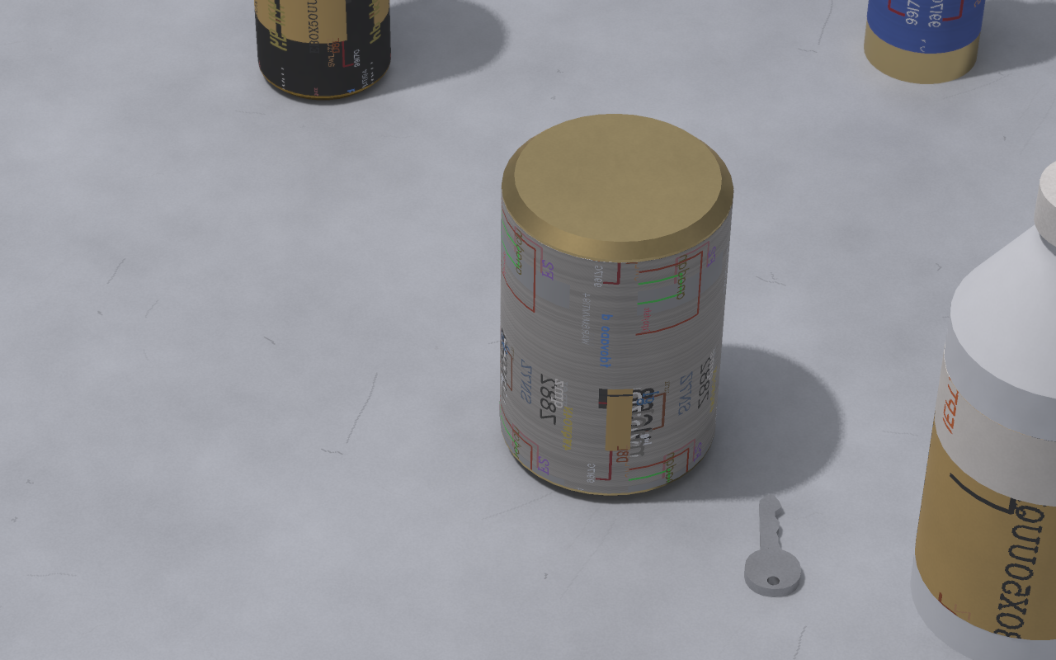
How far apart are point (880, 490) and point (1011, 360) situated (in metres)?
0.141

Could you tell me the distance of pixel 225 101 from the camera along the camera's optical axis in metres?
1.091

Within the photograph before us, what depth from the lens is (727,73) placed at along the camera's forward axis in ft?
3.639

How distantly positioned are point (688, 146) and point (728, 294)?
0.411 feet

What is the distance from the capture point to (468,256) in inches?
40.19

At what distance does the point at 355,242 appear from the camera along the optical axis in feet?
3.367

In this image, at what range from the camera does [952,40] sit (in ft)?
3.585

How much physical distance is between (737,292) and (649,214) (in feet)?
0.488

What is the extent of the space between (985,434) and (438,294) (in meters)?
0.256

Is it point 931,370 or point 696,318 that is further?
point 931,370

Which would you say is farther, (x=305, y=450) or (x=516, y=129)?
(x=516, y=129)

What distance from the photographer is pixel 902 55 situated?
1.099m

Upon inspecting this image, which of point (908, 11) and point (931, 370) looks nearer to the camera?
point (931, 370)

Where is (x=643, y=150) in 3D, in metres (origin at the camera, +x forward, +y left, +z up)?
(0.890, -0.037, 0.058)

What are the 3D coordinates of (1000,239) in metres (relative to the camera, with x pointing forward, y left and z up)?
(1.032, -0.176, 0.034)

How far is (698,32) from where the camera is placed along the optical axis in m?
1.130

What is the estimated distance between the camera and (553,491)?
92.9 cm
